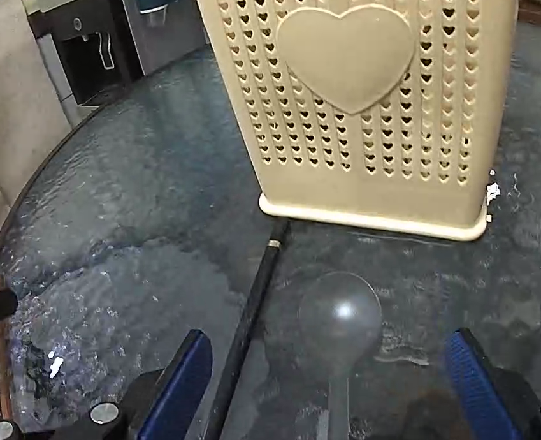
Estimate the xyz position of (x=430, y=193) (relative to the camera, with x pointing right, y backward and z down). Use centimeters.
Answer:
(7.8, -18.0, -1.3)

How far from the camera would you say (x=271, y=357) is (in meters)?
0.167

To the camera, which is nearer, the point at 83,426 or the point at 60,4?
the point at 83,426

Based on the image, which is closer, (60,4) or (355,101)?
(355,101)

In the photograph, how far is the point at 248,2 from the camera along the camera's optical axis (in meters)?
0.147

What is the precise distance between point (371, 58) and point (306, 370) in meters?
0.133

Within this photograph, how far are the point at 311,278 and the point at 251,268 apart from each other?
34 mm

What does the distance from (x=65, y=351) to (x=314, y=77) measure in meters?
0.196

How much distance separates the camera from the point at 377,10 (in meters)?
0.128

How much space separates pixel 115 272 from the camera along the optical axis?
0.765 feet

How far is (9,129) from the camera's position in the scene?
2.916 ft

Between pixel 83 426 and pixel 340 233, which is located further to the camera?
pixel 340 233

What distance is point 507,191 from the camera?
0.208m

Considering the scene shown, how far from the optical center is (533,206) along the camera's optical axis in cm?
19.4

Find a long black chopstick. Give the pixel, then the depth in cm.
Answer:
[232,372], 16.4 cm

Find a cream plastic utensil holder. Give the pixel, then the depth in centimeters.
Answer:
(359, 73), 15.1 centimeters

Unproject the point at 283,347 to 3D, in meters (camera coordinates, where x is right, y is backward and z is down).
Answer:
(0.005, -0.170, 0.057)

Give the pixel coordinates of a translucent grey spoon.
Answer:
(340,321)

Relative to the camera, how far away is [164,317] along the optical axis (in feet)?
0.651
